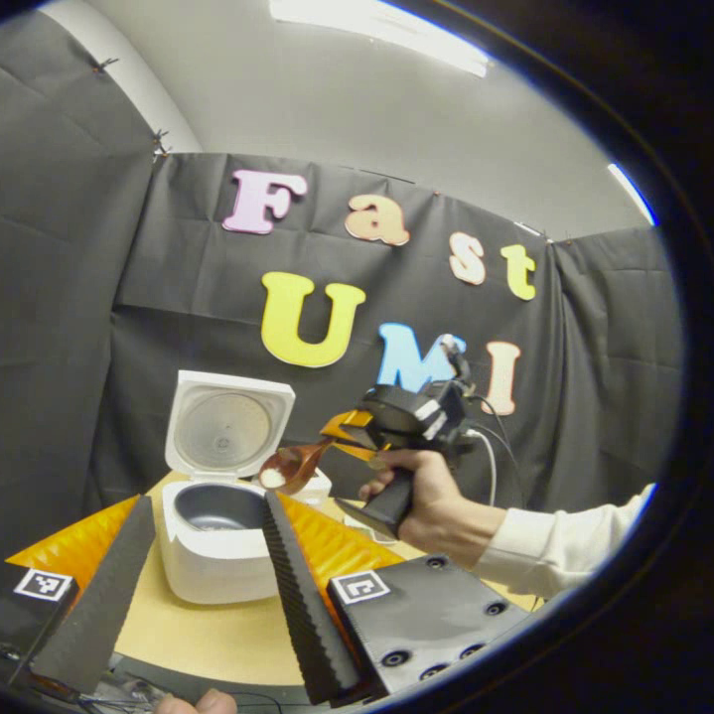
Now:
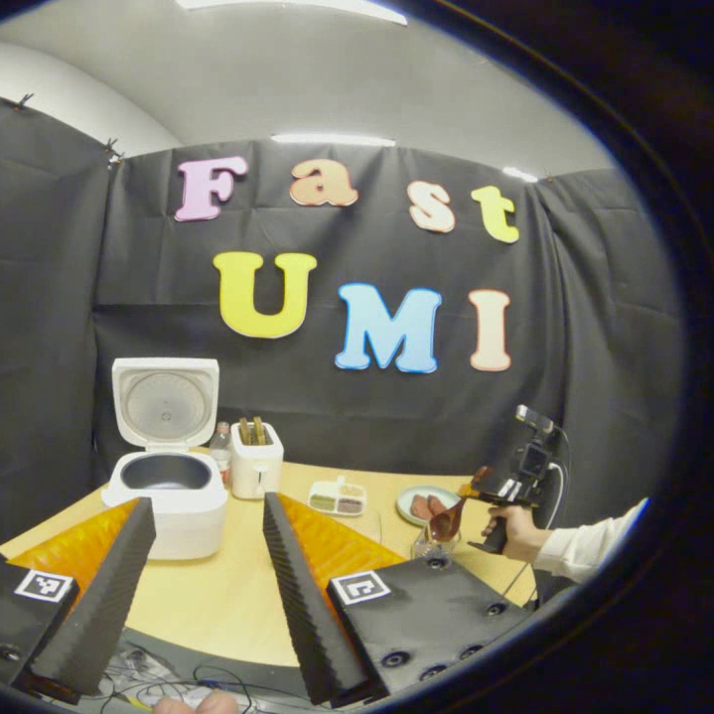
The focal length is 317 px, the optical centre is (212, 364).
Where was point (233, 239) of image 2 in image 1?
[285, 260]
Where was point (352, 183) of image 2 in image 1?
[404, 224]
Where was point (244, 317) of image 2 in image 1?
[286, 342]
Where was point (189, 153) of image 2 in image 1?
[245, 161]
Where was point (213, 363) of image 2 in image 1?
[287, 389]
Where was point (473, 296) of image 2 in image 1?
[490, 346]
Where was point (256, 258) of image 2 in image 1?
[308, 284]
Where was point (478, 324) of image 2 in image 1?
[491, 372]
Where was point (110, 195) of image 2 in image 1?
[152, 187]
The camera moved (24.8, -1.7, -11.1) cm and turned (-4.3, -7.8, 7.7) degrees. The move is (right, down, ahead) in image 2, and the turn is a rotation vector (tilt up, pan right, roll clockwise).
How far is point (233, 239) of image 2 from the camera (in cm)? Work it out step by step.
In image 1: (285, 260)
Lens distortion: too large to triangulate
Depth ≈ 108.4 cm
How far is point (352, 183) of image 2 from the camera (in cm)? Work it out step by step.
In image 1: (404, 224)
Lens distortion: too large to triangulate
Depth ≈ 92.3 cm
